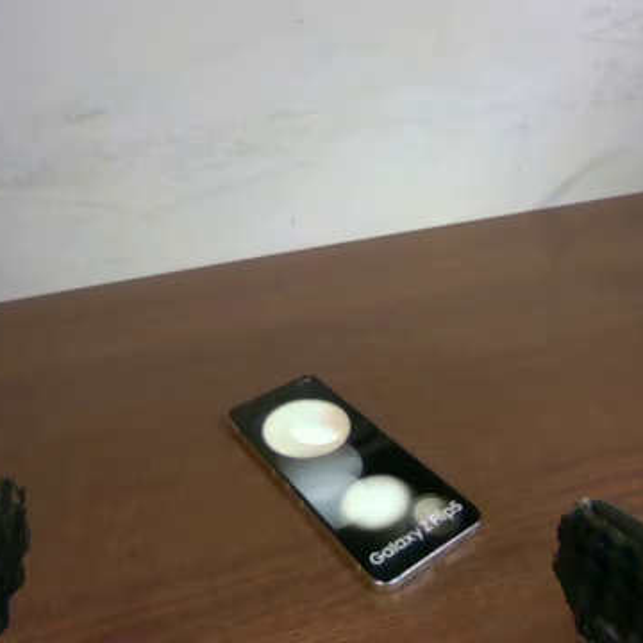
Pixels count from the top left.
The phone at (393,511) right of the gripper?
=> yes
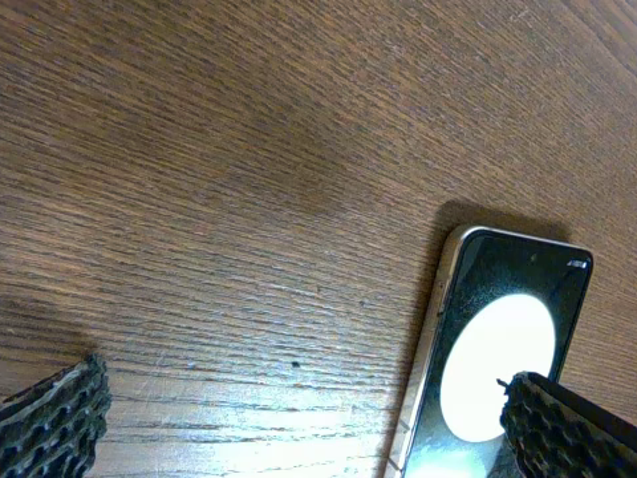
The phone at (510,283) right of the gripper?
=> yes
